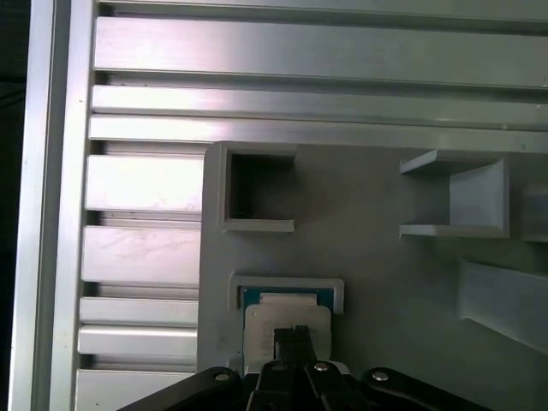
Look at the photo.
How far from the camera would you say the spot at pixel (238, 383) is (metres)? Leave out the unit.
0.10
Next, the distance between the spot at pixel (163, 365) and the cpu @ (265, 318). Use metres. Leave out the unit.
0.07
What is the distance between the camera and the cpu @ (265, 318) (metres)? Leave out the unit.
0.17
Check: the spot at pixel (473, 392) nearer than 0.4 m to camera? Yes or no?
Yes.
Estimate how far the spot at pixel (473, 392) lies from the spot at pixel (410, 306) in the physical scene. Use metres. Leave out the unit.
0.06
Could you estimate how far the spot at pixel (410, 306) is from the camera (metres)? Leave out the unit.
0.18
What's the depth of the spot at pixel (379, 363) in this frame (metres)? Leave out the unit.
0.18
